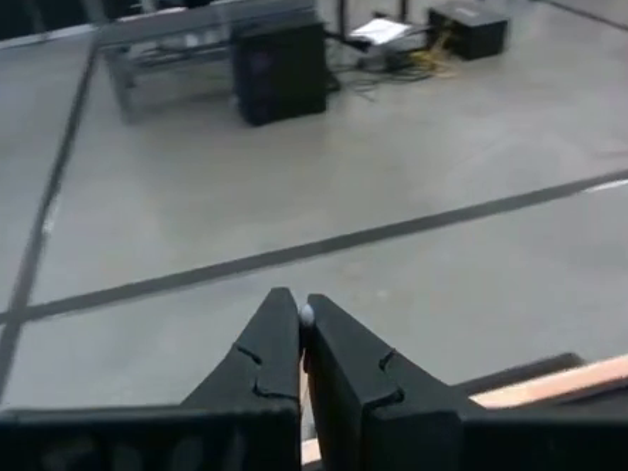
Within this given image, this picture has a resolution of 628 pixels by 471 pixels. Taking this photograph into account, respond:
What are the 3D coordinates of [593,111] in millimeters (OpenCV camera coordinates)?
(1326, -595, 2339)

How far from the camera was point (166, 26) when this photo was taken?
2.309 m

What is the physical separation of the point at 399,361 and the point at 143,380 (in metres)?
1.381

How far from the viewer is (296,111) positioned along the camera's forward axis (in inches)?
96.45

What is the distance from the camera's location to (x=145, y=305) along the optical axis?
1.507 meters

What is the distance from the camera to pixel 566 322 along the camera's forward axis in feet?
4.654

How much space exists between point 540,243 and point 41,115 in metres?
2.813

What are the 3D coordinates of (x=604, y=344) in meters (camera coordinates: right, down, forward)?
(0.799, 0.301, 1.362)

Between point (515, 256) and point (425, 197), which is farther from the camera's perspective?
point (425, 197)

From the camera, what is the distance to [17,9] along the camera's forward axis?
142.71 inches

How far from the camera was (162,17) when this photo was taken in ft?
7.520

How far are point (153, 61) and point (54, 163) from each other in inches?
31.22

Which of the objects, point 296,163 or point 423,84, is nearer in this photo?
point 296,163

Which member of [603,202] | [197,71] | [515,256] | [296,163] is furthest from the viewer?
[197,71]

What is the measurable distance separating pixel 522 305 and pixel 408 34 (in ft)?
6.718

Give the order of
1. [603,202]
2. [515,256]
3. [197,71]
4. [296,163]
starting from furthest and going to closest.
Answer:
[197,71]
[296,163]
[603,202]
[515,256]

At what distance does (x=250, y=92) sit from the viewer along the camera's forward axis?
2.296m

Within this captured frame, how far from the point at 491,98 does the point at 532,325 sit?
1482mm

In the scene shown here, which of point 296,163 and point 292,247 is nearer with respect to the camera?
point 292,247

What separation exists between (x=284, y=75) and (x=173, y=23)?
0.655 meters

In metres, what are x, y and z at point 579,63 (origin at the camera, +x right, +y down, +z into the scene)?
(1.486, -0.976, 2.750)

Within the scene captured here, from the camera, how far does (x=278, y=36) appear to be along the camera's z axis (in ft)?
7.101

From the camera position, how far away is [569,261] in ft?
5.262
